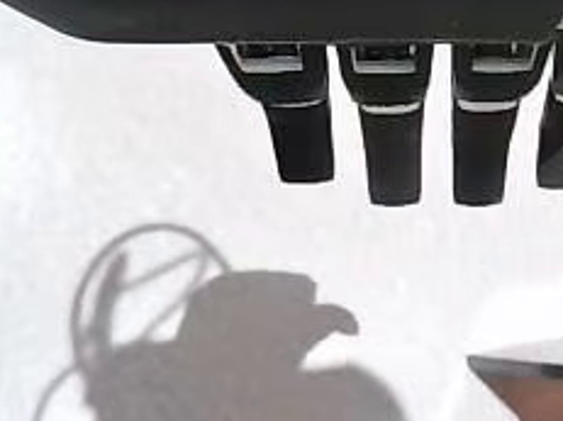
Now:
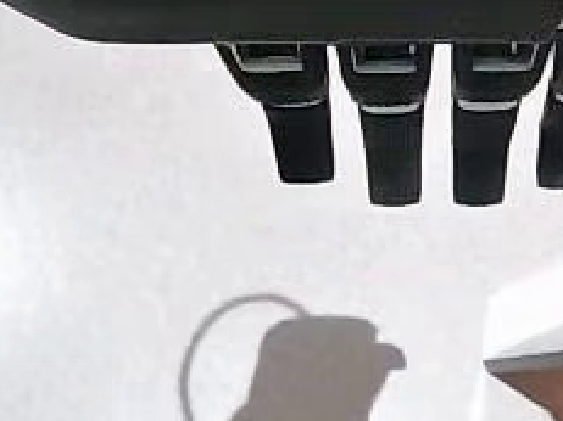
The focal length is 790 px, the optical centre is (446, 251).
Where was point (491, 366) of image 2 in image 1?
[472, 362]
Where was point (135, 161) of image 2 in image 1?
[168, 76]
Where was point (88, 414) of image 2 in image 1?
[66, 318]
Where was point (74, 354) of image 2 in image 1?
[65, 254]
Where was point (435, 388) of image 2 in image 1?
[412, 371]
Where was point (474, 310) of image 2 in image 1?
[469, 302]
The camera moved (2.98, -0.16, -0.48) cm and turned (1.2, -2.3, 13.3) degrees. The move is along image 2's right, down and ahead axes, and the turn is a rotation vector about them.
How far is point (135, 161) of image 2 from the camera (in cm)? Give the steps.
Same point in image 1: (168, 76)
Lens distortion: small
Without the rotation = (168, 76) rotated by (-1.2, 2.3, -13.3) degrees = (174, 159)
Shift in x = 174 - 135 = 39 px
Pixels from centre = 174 - 446 = -272 px
Depth = (focal length * move right - pixels from centre * move ahead) / shift = (790 * 2.98 - (-272) * (-0.48)) / 39 = (2354.2 - 130.56) / 39 = 2223.64 / 39 = 57.0 cm
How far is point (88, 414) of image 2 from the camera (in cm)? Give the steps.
Same point in image 1: (66, 318)
Lens distortion: small
Without the rotation = (66, 318) rotated by (-1.2, 2.3, -13.3) degrees = (130, 414)
Shift in x = 130 - 88 = 42 px
Pixels from centre = 130 - 446 = -316 px
Depth = (focal length * move right - pixels from centre * move ahead) / shift = (790 * 2.98 - (-316) * (-0.48)) / 42 = (2354.2 - 151.68) / 42 = 2202.52 / 42 = 52.4 cm
